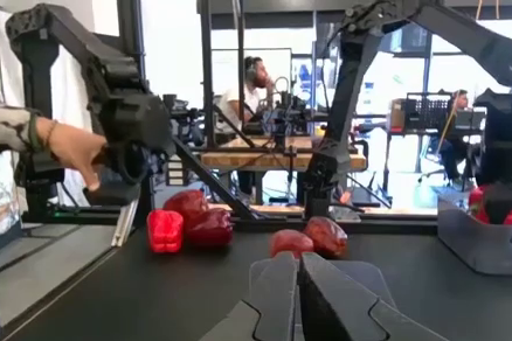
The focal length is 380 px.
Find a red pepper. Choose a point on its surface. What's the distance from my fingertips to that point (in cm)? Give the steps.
Where the fingertips would meet: at (305, 275), depth ≈ 10.9 cm
Red pepper: at (165, 220), depth ≈ 66.6 cm
Ahead = object depth − fingertip depth = 66.6 − 10.9 = 55.7 cm
Right of the fingertips ≈ -19.1 cm
Down from the fingertips ≈ -0.2 cm
Total distance = √(ahead² + right² + down²) = √(55.7² + (-19.1)² + (-0.2)²) = 58.9 cm
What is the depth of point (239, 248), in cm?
70.2
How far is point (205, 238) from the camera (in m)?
0.69
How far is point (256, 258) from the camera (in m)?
0.65
